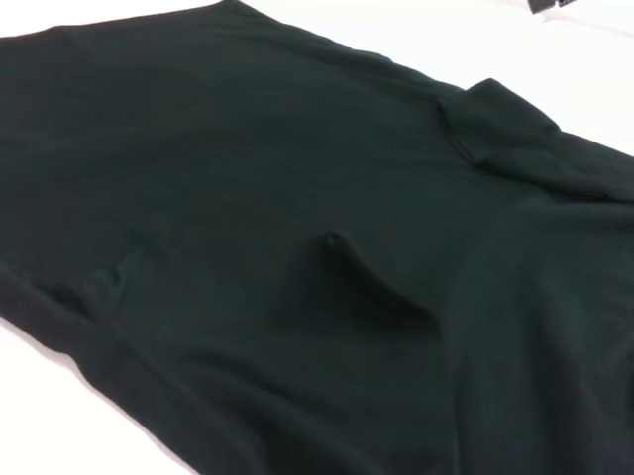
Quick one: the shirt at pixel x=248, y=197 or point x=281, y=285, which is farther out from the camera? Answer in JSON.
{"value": "shirt at pixel x=248, y=197"}
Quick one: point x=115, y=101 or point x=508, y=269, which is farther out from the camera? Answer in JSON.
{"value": "point x=115, y=101"}
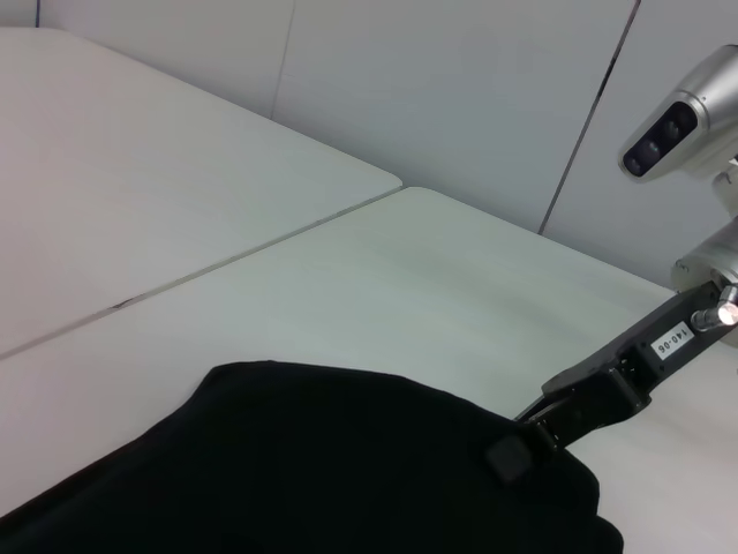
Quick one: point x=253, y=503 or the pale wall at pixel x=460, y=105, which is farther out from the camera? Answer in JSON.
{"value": "pale wall at pixel x=460, y=105"}
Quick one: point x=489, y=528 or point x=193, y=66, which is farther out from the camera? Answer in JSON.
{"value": "point x=193, y=66"}
